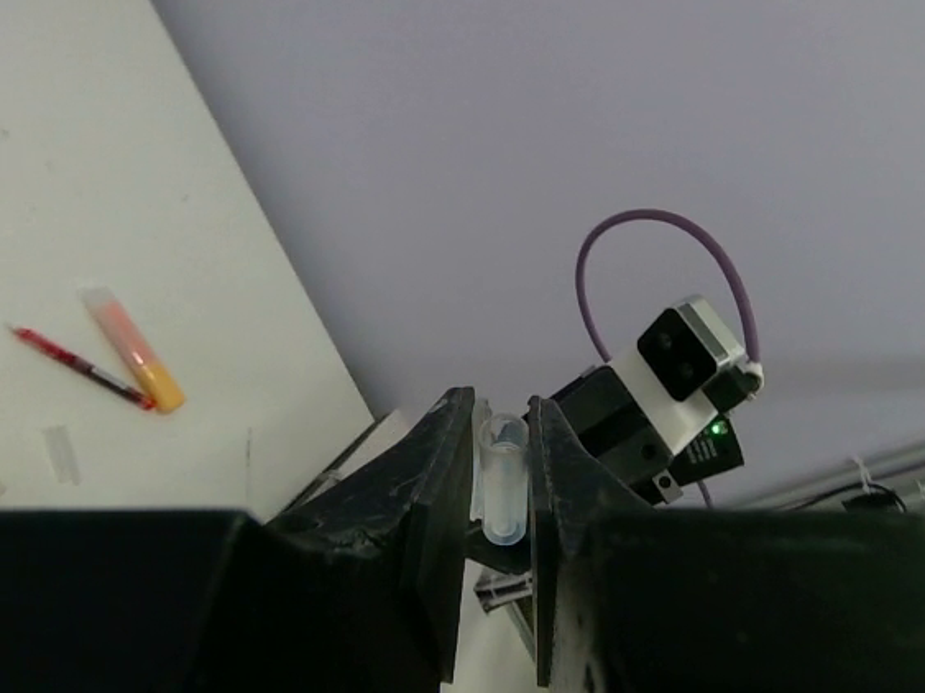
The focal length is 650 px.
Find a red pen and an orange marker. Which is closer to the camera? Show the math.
Red pen: pixel (27, 335), depth ≈ 46.7 cm
Orange marker: pixel (122, 332), depth ≈ 53.5 cm
Comparison: 46.7 < 53.5
Closer: red pen
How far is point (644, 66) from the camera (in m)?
0.722
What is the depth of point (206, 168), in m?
0.740
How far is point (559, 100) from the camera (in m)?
0.749
